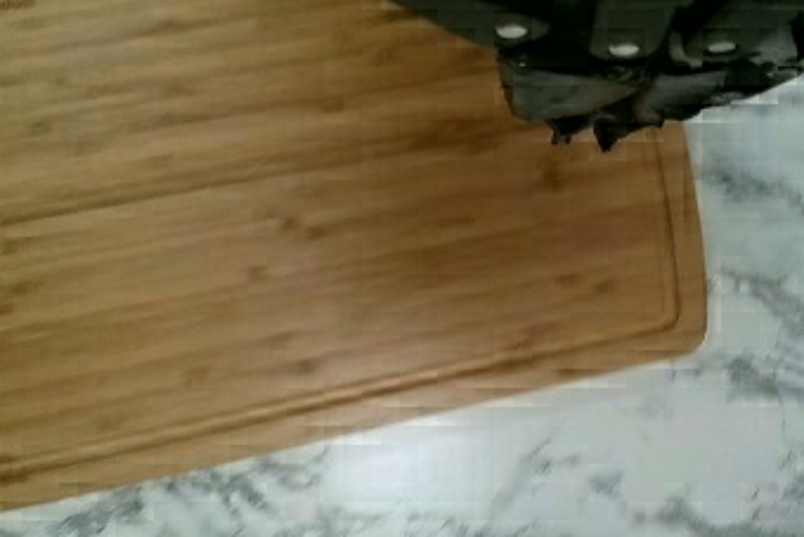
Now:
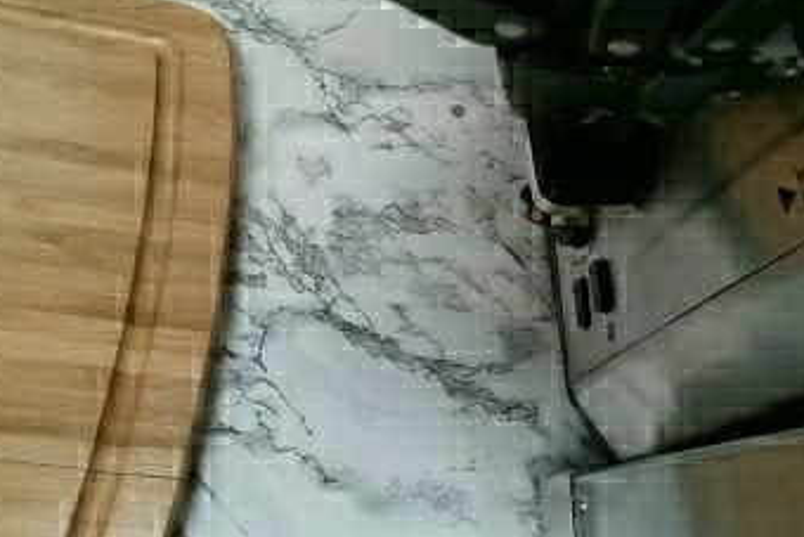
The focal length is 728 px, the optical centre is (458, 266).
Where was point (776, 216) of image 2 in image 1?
out of view
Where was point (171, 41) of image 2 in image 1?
out of view
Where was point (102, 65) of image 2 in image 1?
out of view
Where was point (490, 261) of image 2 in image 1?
out of view
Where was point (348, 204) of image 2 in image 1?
out of view
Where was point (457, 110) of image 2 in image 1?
out of view
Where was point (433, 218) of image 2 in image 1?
out of view
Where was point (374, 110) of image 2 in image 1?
out of view
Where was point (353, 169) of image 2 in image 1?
out of view
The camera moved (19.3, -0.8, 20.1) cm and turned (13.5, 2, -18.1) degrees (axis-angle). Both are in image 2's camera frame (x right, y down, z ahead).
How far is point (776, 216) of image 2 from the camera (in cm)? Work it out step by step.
Match in image 1: out of view, so can't triangulate
Depth ≈ 14.0 cm
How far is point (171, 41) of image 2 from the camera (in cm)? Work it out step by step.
Match in image 1: out of view, so can't triangulate
Depth ≈ 26.2 cm
